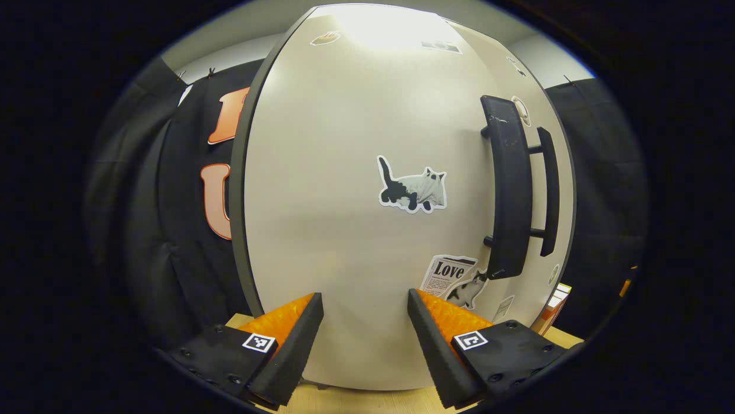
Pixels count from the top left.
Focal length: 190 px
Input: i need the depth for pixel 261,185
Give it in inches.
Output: Around 5.3 inches
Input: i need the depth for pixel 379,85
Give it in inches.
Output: Around 5.4 inches
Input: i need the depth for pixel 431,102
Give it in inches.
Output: Around 5.5 inches
